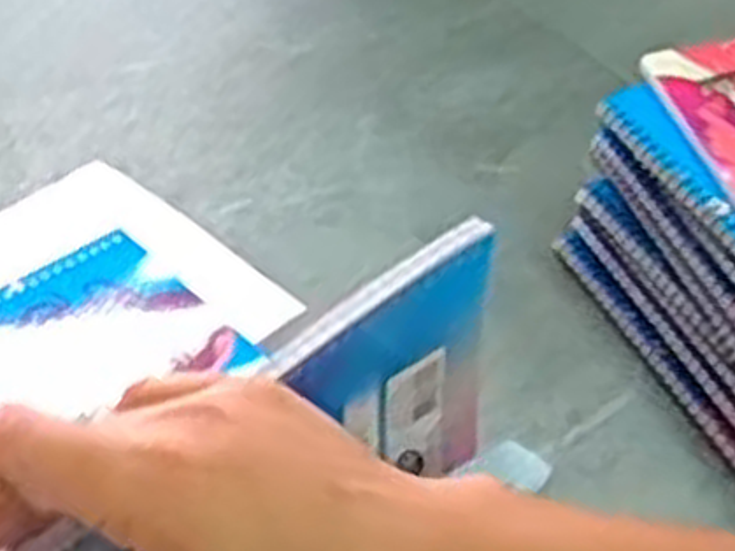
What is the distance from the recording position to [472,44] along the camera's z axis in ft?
2.588

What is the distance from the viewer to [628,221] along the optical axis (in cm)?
61.8

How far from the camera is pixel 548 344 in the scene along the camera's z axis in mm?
625

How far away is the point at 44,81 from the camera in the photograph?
75.0 centimetres

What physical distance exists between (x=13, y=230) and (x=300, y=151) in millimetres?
156

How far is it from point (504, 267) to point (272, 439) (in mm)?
349

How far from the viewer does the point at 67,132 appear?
2.337 feet

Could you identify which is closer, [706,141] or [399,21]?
[706,141]

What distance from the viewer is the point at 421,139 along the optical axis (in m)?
0.726

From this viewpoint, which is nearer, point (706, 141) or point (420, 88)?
point (706, 141)

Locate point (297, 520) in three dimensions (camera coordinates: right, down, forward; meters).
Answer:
(-0.015, 0.054, 0.297)

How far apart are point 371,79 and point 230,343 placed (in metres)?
0.231

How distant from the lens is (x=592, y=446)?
58.2 cm

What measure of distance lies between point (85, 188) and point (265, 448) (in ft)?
1.222

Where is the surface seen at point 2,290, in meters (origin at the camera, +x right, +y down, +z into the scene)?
(-0.159, 0.007, 0.598)

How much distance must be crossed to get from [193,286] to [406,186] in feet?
0.456

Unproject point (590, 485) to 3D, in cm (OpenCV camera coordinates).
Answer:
(9.4, 8.8, 57.1)

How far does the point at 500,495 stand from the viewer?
332 millimetres

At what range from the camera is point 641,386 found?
2.015 ft

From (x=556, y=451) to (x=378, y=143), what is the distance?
211 mm
